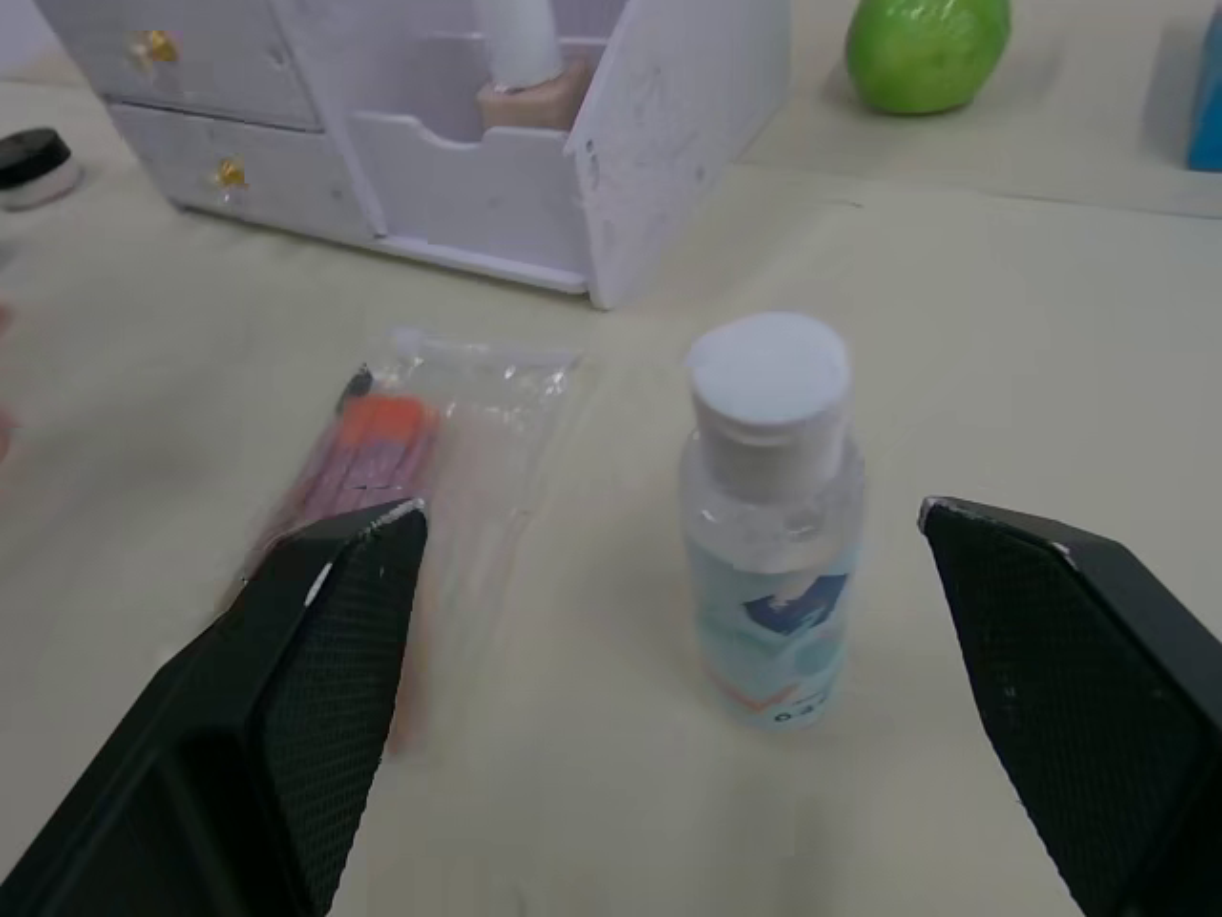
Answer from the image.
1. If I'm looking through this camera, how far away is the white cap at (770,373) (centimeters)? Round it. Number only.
10
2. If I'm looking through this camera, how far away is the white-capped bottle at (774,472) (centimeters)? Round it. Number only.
11
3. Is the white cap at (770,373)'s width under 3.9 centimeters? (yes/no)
yes
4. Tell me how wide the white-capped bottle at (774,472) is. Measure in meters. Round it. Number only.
0.03
